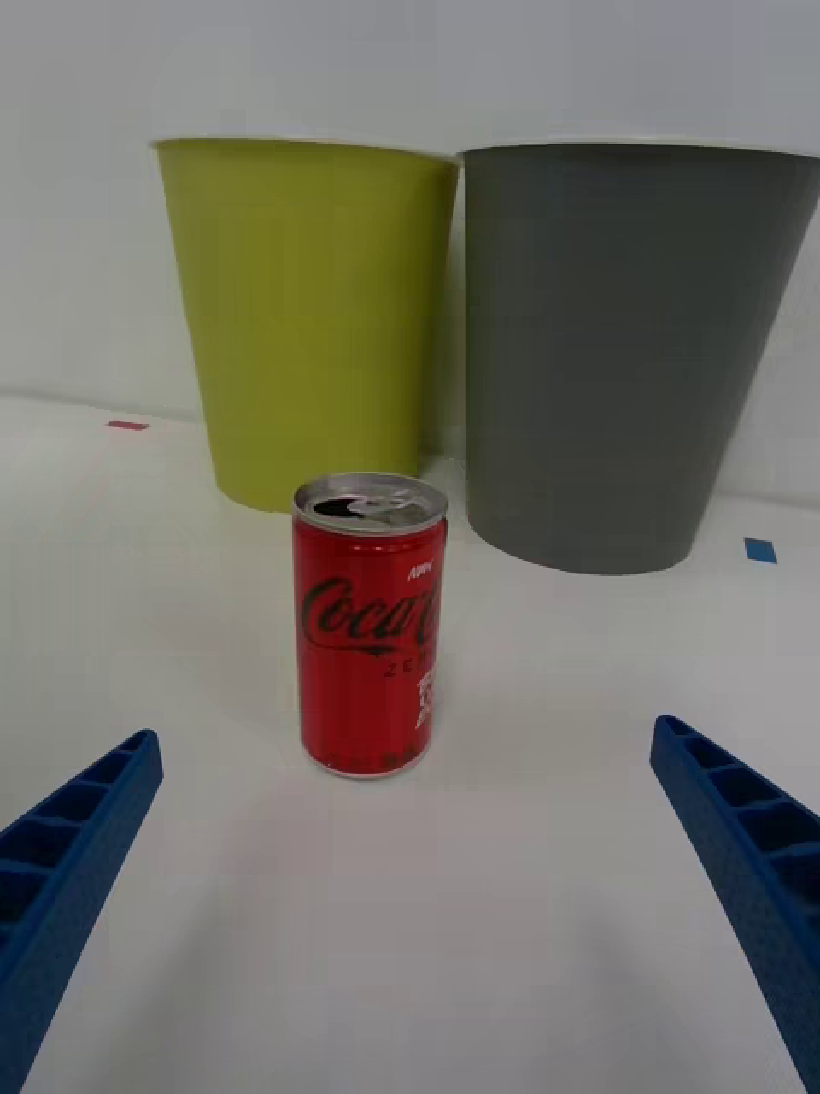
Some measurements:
Query: Looking at this picture, how long is the can?
a: 2.3in
b: 4.4in
Result: b
Query: I'm about to grab the can. How wide is it?
a: 1.9in
b: 1.3in
Result: a
Query: Camera-to-can range?
a: 2.9in
b: 8.6in
c: 5.0in
d: 1.7in
Result: b
